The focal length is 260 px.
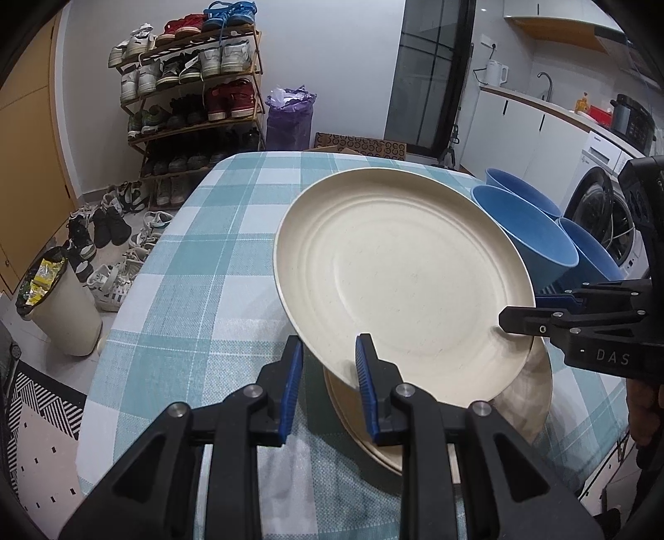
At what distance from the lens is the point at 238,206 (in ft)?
1.120

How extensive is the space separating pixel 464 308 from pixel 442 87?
2150mm

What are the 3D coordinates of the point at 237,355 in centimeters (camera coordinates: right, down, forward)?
(-7.2, 6.2, 18.3)

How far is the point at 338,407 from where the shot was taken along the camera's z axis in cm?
13.6

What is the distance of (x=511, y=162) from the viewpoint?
4.191 feet

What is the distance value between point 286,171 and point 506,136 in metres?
1.735

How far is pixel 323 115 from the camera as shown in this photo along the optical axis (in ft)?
3.610

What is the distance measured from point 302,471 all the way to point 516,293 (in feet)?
0.670

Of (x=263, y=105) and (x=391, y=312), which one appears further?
(x=263, y=105)

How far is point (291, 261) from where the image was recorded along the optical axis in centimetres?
15.7

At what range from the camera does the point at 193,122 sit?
2.730ft

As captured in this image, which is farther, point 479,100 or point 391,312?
point 479,100

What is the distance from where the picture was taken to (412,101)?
1.583 metres

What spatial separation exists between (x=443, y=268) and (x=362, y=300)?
0.073 meters

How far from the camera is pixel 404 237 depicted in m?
0.195

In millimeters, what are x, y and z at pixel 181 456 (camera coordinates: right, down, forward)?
(-40, 49, 47)

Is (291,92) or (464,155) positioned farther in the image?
(464,155)
